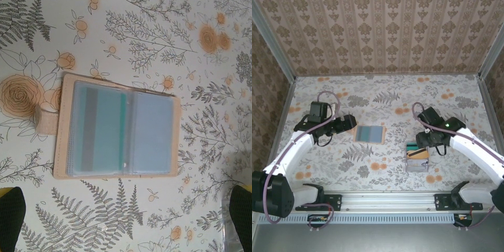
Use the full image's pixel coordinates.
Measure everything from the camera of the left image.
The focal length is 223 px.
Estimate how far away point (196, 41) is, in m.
0.34
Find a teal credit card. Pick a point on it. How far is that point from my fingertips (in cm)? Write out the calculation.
Where the fingertips would meet: pixel (127, 196), depth ≈ 9.4 cm
Teal credit card: pixel (103, 135), depth ≈ 23.8 cm
Forward = object depth - fingertip depth = 23.8 - 9.4 = 14.4 cm
Right of the fingertips ≈ -2.2 cm
Down from the fingertips ≈ -1.3 cm
Total distance = sqrt(forward^2 + right^2 + down^2) = sqrt(14.4^2 + (-2.2)^2 + (-1.3)^2) = 14.6 cm
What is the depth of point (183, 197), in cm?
30.2
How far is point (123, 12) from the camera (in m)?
0.27
